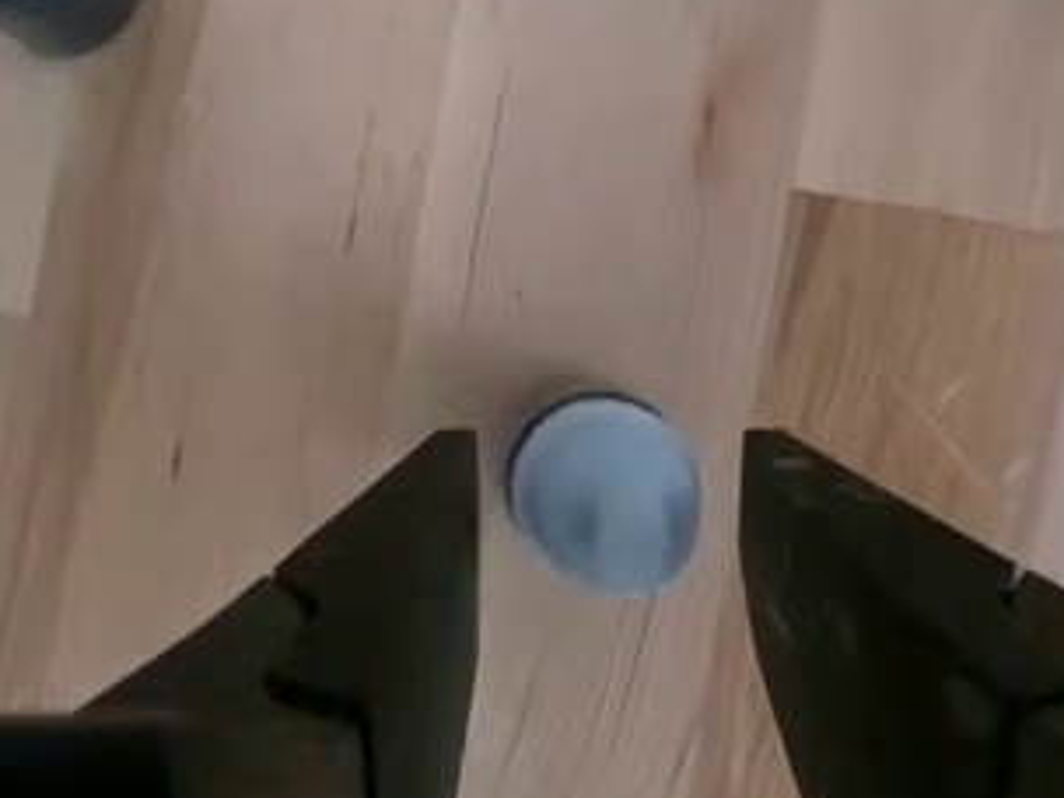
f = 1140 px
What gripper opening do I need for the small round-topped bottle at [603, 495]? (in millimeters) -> About 20 mm.
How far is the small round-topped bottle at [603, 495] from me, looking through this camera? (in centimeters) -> About 10.4 cm.
